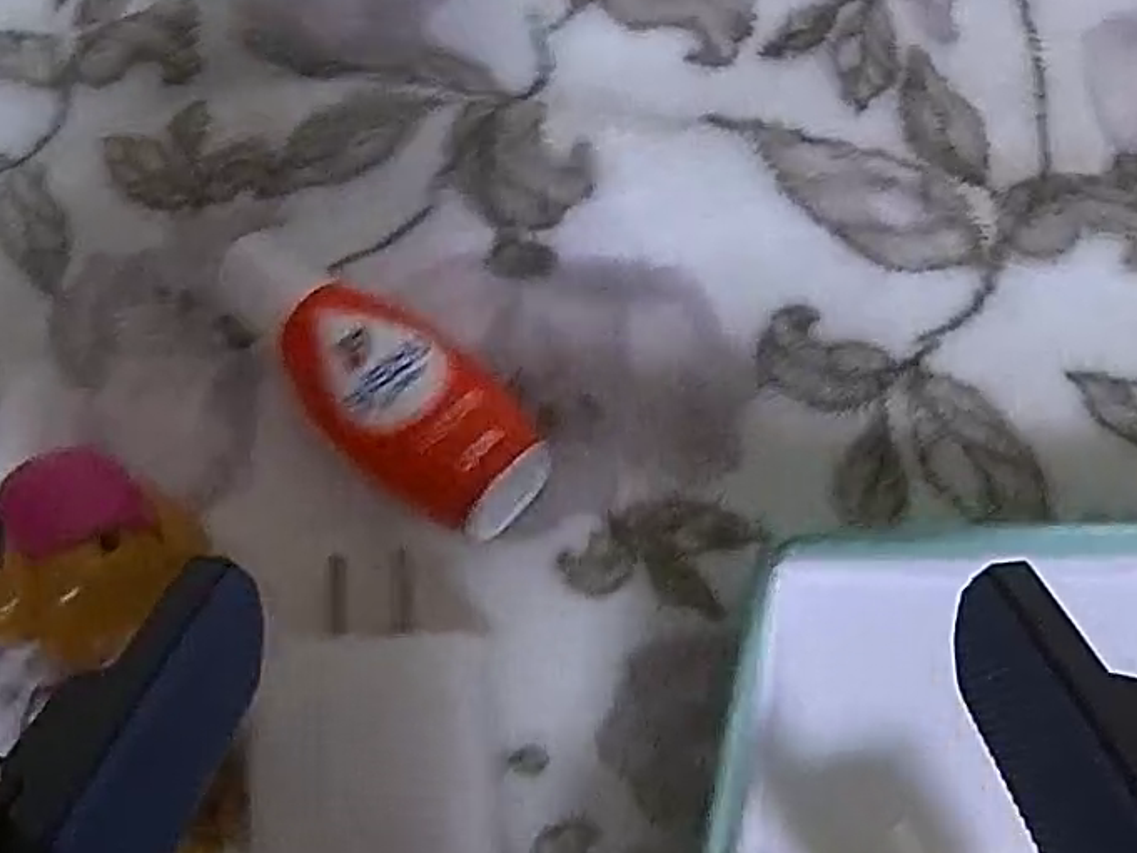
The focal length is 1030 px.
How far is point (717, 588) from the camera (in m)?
0.176
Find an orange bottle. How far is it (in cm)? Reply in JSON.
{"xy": [399, 403], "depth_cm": 17.5}
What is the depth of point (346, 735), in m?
0.146
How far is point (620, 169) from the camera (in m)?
0.206
